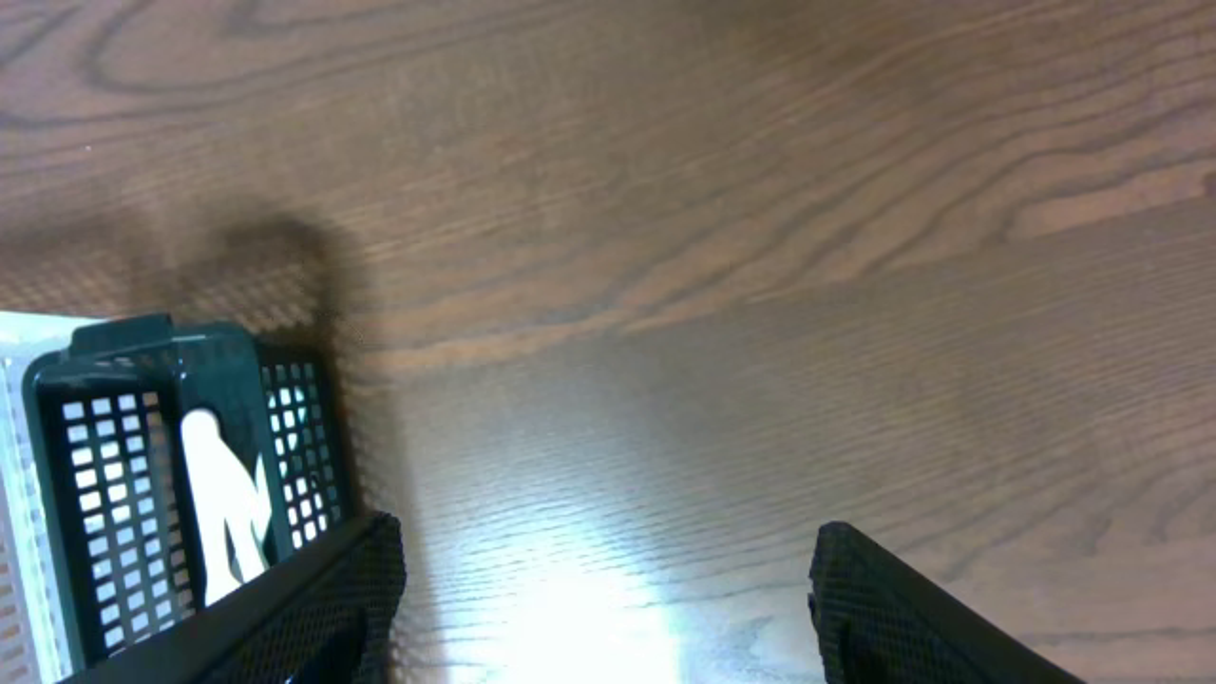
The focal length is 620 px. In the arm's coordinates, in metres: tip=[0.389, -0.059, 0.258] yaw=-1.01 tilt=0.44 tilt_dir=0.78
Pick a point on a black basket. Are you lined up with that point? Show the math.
Black basket: at (141, 371)
Spot straight below the gripper: (651, 400)
Error right in the image ≈ -0.297 m
Error up in the image ≈ 0.014 m
Image right, in the arm's axes = (cos(yaw), sin(yaw)) = (cos(-1.01), sin(-1.01)) = (0.532, -0.847)
Image up, in the arm's axes = (-sin(yaw), cos(yaw)) = (0.847, 0.532)
Move = error right × image right + error up × image up = -0.297 × (0.532, -0.847) + 0.014 × (0.847, 0.532) = (-0.146, 0.259) m
Target = tip + move = (0.389, -0.059) + (-0.146, 0.259) = (0.243, 0.200) m
Length of the move = √((-0.146)² + 0.259²) = 0.297 m
Lined up (within 0.02 m)? 0.297 ≥ 0.02, so no
